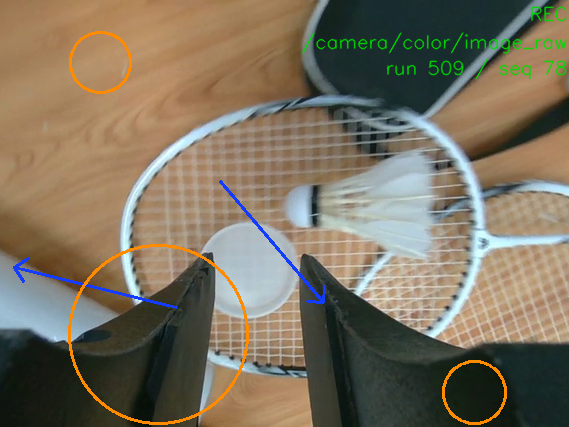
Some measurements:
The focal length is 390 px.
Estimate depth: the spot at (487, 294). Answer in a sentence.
Relative to the camera, the spot at (487, 294) sits at a depth of 30.6 centimetres.

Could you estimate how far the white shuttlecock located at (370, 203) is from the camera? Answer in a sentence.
Measured from the camera, the white shuttlecock located at (370, 203) is 21.5 centimetres away.

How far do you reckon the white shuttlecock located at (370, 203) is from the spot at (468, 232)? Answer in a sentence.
A string stretched from the white shuttlecock located at (370, 203) to the spot at (468, 232) would measure 11.6 centimetres.

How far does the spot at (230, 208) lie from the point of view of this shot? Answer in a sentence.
From the viewpoint of this photo, the spot at (230, 208) is 26.8 centimetres away.

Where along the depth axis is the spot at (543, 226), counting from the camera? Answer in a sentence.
The spot at (543, 226) sits 30.1 centimetres from the camera.

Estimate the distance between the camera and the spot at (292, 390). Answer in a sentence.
In this image, the depth of the spot at (292, 390) is roughly 29.3 centimetres.

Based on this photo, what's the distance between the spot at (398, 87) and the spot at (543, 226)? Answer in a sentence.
From the spot at (398, 87) to the spot at (543, 226) it is 15.7 centimetres.

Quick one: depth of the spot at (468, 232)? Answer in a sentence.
The depth at the spot at (468, 232) is 28.9 centimetres.

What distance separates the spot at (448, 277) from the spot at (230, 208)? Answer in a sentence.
The vector from the spot at (448, 277) to the spot at (230, 208) has a length of 17.2 centimetres.

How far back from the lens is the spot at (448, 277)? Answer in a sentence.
Relative to the camera, the spot at (448, 277) sits at a depth of 29.6 centimetres.

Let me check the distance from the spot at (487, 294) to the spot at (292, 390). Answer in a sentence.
From the spot at (487, 294) to the spot at (292, 390) it is 16.9 centimetres.

